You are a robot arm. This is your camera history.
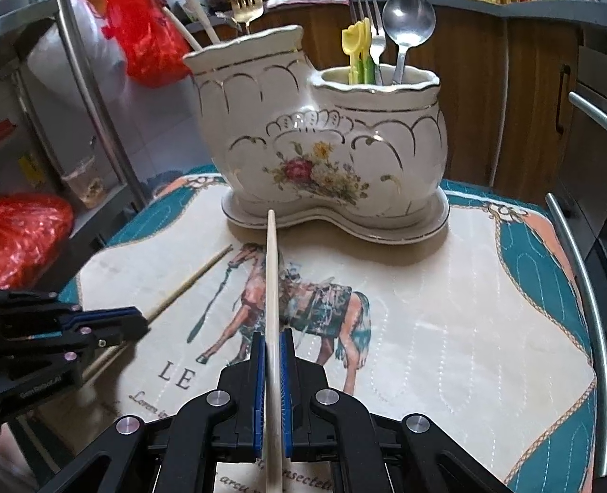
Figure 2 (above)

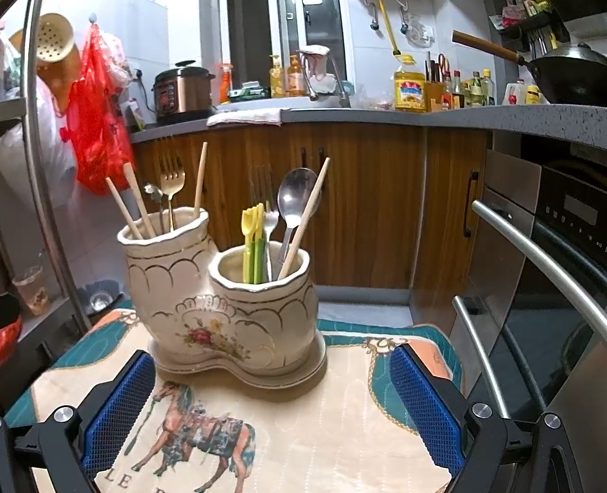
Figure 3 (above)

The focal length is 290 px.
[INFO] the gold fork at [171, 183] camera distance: 27.0 centimeters.
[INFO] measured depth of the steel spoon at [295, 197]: 25.7 centimeters.
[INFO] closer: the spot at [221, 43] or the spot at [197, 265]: The spot at [197, 265].
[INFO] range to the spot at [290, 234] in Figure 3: 26.3 centimeters.
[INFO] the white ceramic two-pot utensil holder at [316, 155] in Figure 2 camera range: 17.4 centimeters.
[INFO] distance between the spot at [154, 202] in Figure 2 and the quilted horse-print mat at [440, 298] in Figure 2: 30.7 centimeters.
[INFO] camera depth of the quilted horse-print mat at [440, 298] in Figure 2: 17.1 centimeters.
